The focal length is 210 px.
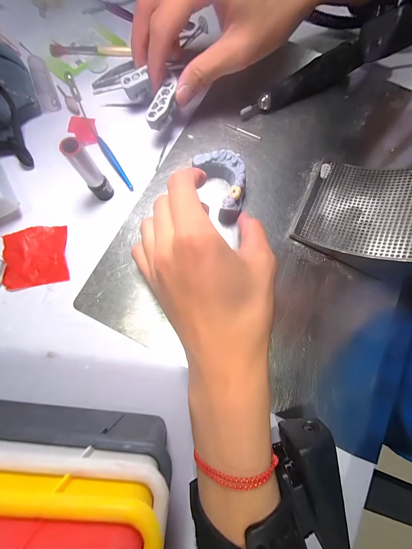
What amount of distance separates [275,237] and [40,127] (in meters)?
0.28

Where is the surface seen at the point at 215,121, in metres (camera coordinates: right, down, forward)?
(0.010, -0.171, 0.235)

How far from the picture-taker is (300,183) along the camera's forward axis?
221mm

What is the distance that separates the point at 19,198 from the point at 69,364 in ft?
0.56

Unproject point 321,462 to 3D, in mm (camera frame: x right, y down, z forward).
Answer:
(75, 122, 136)

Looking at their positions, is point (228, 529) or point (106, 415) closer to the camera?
point (228, 529)

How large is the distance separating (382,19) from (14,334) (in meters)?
0.43

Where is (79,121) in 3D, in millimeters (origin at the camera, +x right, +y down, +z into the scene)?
(-139, -168, 231)

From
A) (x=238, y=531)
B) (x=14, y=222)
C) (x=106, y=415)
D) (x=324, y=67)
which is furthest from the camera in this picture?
(x=324, y=67)

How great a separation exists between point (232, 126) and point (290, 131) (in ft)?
0.22

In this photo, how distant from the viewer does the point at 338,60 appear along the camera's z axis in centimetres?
22.7

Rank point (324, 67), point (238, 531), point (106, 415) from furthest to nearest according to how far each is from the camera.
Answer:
1. point (324, 67)
2. point (106, 415)
3. point (238, 531)

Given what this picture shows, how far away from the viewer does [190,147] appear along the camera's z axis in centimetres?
22.7

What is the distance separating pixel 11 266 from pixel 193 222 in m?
0.18

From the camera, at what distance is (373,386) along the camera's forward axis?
0.20m

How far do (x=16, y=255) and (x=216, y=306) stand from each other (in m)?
0.20

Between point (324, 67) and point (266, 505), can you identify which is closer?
point (266, 505)

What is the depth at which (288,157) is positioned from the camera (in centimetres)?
22.8

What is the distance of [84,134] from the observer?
22.6cm

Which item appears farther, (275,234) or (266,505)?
(275,234)

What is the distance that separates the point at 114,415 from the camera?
0.16 meters

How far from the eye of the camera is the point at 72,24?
26.6 cm

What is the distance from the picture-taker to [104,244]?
20.0cm
